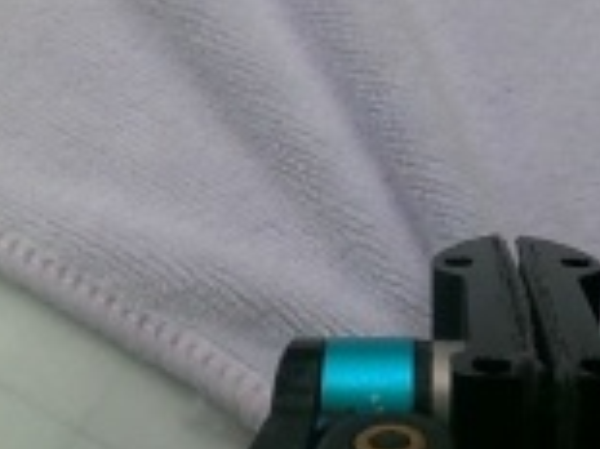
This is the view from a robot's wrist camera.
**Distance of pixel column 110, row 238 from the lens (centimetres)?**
Relative to the camera, pixel column 110, row 238 sits at a depth of 10.4 centimetres.

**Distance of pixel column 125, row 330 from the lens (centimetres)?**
Relative to the camera, pixel column 125, row 330 sits at a depth of 10.9 centimetres.

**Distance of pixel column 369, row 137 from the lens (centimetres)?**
Relative to the camera, pixel column 369, row 137 sits at a depth of 13.0 centimetres.

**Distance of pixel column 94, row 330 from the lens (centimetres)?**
Relative to the camera, pixel column 94, row 330 sits at a depth of 11.6 centimetres.

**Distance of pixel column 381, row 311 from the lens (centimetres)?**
Relative to the camera, pixel column 381, row 311 sits at a depth of 11.1 centimetres.

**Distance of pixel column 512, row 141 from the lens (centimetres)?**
Relative to the camera, pixel column 512, row 141 sits at a depth of 14.0 centimetres.

